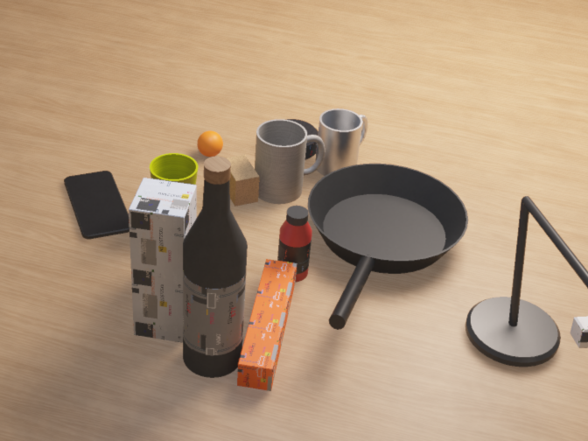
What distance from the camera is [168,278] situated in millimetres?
1223

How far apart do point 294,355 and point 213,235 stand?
9.66 inches

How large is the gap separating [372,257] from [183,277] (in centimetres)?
31.7

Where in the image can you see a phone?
(97, 205)

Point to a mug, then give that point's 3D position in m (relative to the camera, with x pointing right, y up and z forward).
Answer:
(340, 138), at (0.074, 0.129, 1.560)

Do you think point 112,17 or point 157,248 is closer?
point 157,248

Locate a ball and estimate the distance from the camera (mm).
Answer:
(210, 143), 1603 mm

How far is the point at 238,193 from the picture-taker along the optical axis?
59.70 inches

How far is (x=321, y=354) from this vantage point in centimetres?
128.9

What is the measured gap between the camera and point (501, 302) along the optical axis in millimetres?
1369

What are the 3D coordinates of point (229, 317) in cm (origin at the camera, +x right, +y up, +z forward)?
(-7.7, -11.6, 118.8)

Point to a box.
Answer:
[159, 255]

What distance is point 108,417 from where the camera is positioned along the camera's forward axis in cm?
118.1

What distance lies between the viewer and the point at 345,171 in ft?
5.097

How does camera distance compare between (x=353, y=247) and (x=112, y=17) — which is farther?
(x=112, y=17)

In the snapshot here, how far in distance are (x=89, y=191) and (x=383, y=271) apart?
1.545 feet

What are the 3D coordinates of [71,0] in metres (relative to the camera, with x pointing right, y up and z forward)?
(-0.465, 0.460, 2.054)

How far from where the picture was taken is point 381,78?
6.168ft

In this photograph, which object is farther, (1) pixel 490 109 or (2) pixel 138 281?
(1) pixel 490 109

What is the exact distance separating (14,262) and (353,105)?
0.698m

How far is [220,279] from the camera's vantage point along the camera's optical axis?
1.144 meters
